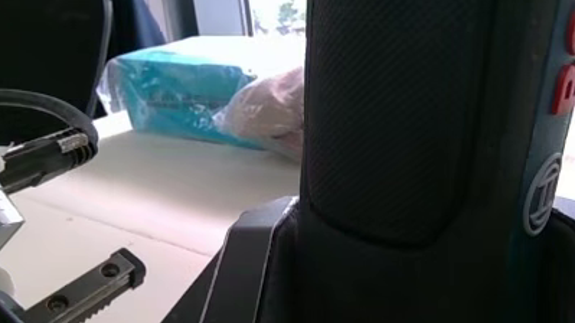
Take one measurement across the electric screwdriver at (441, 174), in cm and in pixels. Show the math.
Real size ≈ 3.2 cm
Endpoints: (303, 168), (556, 179)
Apparent size = √((556 - 303)² + (179 - 168)²) = 253 px
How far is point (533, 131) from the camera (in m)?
0.064
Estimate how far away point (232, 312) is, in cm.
6.6
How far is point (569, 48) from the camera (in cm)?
6.3
